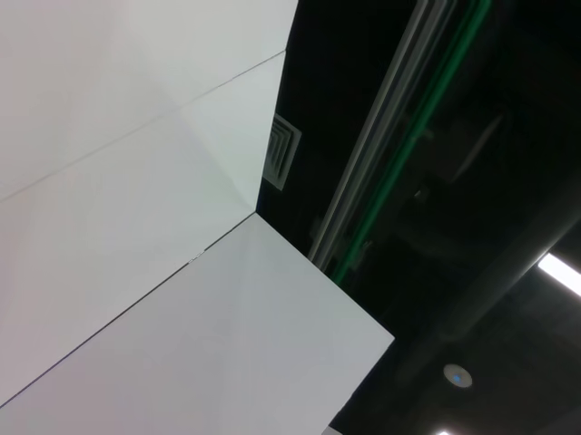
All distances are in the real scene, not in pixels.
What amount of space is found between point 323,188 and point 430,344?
119.6 cm

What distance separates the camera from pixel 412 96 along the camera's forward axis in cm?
227.5

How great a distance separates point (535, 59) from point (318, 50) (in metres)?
0.940

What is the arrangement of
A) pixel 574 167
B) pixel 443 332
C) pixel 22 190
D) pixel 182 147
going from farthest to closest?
pixel 443 332, pixel 574 167, pixel 182 147, pixel 22 190

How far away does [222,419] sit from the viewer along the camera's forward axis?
90.4 centimetres

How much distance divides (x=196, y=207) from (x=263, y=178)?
2.337m

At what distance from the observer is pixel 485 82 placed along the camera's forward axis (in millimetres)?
2199

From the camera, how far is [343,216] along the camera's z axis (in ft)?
9.151

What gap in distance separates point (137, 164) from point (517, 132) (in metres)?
1.909

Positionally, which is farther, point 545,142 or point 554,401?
point 554,401

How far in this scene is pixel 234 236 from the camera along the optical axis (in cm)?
111.0

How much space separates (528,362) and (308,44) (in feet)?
7.430

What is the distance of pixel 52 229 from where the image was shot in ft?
2.218

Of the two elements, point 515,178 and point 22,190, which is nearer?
point 22,190

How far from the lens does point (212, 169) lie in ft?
2.981

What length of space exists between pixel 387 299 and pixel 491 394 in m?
1.085

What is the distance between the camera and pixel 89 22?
1.766 ft

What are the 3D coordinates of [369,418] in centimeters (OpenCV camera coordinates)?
(68.5, 159.1, 446.9)

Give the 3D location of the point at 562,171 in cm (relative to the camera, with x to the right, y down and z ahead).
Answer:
(110.9, -19.6, 223.1)

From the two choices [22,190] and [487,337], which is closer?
[22,190]

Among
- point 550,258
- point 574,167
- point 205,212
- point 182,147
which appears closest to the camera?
point 182,147

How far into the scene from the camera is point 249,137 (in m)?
0.944

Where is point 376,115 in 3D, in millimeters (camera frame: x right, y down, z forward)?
(387, -446, 2340)
